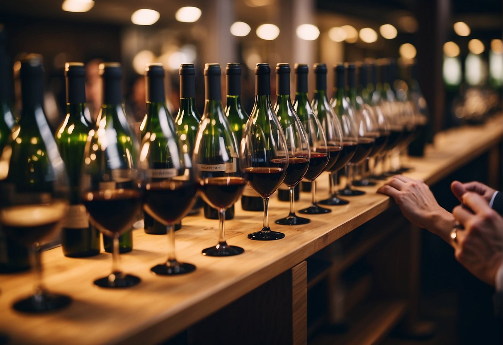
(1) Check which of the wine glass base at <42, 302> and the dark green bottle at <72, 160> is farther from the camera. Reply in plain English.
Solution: From the camera's viewpoint, the farther of the wine glass base at <42, 302> and the dark green bottle at <72, 160> is the dark green bottle.
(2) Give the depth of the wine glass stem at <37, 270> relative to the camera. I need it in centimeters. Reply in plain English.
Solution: The wine glass stem at <37, 270> sits 98.9 centimetres from the camera.
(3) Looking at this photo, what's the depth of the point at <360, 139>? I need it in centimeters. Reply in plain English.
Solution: The point at <360, 139> is at a depth of 155.3 centimetres.
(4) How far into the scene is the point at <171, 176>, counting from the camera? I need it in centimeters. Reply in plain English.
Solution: In this image, the depth of the point at <171, 176> is roughly 104.5 centimetres.
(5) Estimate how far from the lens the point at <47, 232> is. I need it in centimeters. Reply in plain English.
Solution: From the viewpoint of this photo, the point at <47, 232> is 96.8 centimetres away.
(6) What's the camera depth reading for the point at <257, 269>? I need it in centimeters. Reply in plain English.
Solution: The depth of the point at <257, 269> is 108.1 centimetres.
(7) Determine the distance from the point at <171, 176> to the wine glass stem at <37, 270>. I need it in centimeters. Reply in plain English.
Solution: From the point at <171, 176> to the wine glass stem at <37, 270> it is 21.4 centimetres.
